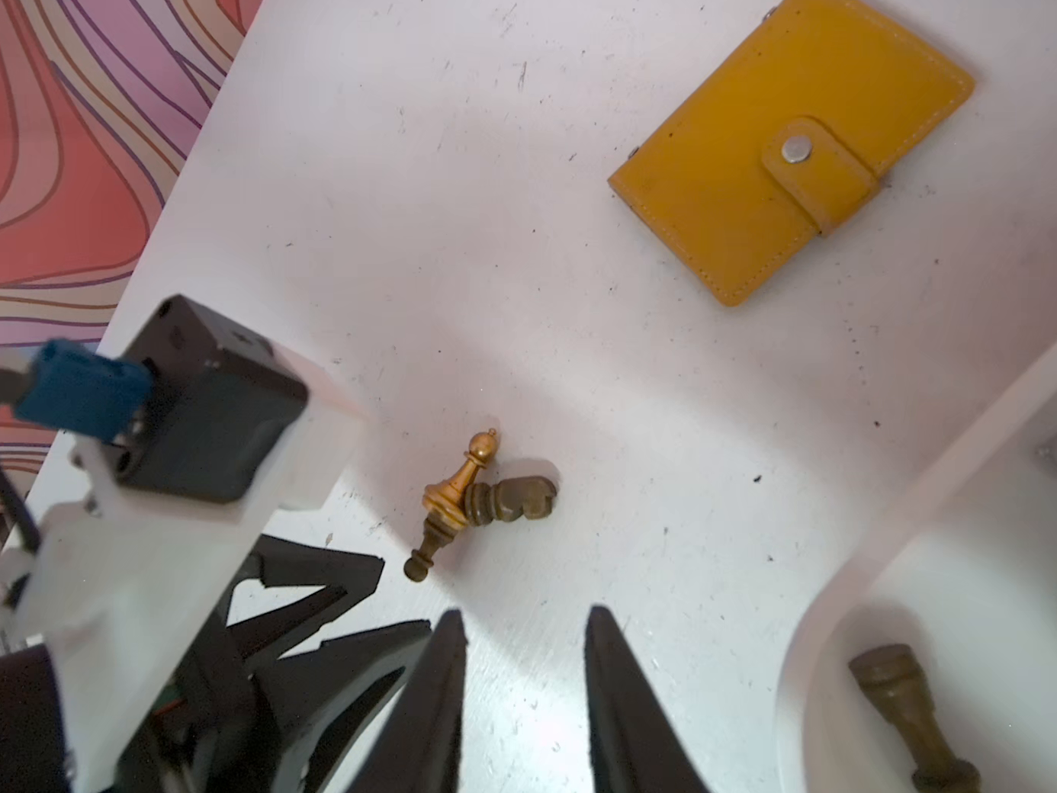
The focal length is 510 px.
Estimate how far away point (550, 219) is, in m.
0.258
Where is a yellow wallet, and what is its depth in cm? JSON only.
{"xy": [774, 151], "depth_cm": 19.5}
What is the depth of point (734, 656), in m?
0.178
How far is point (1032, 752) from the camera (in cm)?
14.1
